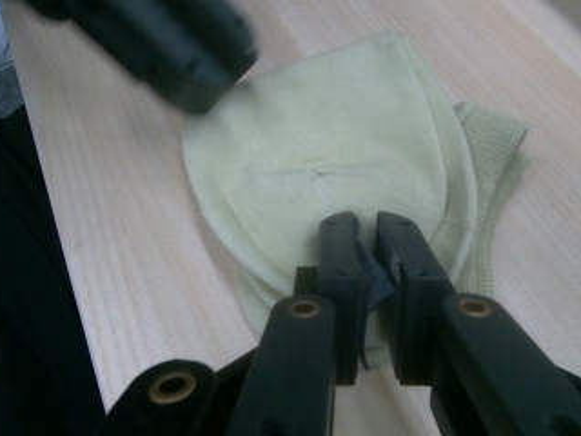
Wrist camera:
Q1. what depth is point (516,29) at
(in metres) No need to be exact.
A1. approx. 0.15 metres

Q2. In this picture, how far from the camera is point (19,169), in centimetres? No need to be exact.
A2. approx. 28 centimetres

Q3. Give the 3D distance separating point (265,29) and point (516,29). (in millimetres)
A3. approx. 102 millimetres

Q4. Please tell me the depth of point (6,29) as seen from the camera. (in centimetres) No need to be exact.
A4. approx. 19 centimetres

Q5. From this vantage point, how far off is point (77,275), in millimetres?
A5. approx. 138 millimetres

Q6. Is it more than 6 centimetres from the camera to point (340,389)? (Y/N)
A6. Y

